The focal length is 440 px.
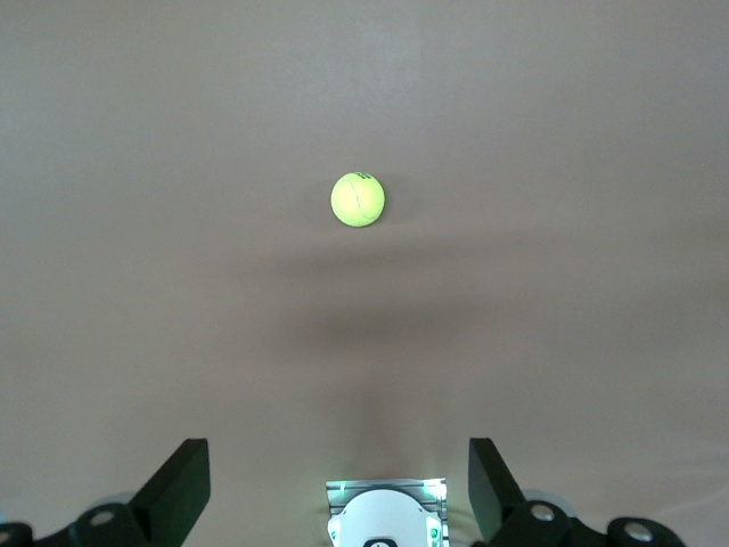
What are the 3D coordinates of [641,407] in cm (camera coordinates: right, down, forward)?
(40.7, 19.1, 65.0)

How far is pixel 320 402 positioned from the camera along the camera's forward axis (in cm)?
66.9

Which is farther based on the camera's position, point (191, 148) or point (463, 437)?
point (463, 437)

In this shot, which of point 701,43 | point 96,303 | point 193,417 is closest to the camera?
point 701,43

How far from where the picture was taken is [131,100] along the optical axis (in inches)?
21.61

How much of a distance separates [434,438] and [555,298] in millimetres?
279

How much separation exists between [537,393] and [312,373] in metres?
0.333

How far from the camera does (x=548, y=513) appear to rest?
0.102 meters

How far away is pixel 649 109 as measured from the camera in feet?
1.733

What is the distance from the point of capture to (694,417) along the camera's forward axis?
2.138 ft

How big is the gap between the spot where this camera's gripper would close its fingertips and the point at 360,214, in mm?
394

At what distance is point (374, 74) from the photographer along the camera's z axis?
52.9 centimetres

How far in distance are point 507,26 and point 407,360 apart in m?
0.445

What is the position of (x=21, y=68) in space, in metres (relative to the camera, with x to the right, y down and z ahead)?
(-0.429, -0.259, 0.543)

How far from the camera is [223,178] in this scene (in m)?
0.574

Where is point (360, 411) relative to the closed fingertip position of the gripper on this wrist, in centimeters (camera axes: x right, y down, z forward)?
(-0.1, 14.1, 50.7)

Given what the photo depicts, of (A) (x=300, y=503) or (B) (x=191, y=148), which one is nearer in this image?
(B) (x=191, y=148)

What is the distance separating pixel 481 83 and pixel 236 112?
0.991ft

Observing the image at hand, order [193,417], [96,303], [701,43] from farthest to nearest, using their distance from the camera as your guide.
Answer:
[193,417], [96,303], [701,43]

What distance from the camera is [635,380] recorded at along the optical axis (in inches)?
25.07

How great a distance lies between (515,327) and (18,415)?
78.4 cm

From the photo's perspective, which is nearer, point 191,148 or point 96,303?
point 191,148

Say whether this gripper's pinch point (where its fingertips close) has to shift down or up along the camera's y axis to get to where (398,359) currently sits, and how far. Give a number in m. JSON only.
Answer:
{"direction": "down", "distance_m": 0.056}

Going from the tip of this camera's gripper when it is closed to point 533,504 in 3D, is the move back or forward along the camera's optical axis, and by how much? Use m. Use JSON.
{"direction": "back", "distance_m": 0.057}

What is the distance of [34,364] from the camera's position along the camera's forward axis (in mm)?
670

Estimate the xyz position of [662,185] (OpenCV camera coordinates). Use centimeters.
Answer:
(37.2, -11.8, 55.4)

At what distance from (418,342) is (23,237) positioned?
57.2 cm
